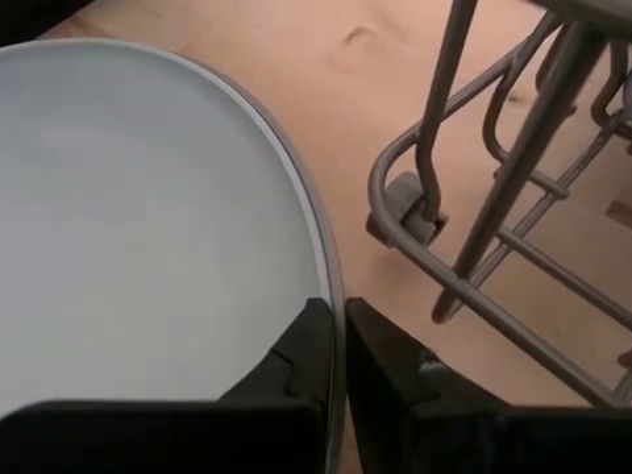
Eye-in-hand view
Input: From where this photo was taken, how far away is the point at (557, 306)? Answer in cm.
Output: That's 15.8 centimetres.
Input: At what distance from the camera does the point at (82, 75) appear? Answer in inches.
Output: Around 6.3 inches.
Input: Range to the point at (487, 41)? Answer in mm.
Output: Somewhere near 230 millimetres.
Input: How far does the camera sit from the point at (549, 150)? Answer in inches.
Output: Around 7.7 inches.
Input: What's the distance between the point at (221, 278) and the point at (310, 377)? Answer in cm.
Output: ~8.7 centimetres
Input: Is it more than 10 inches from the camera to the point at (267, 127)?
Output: No.
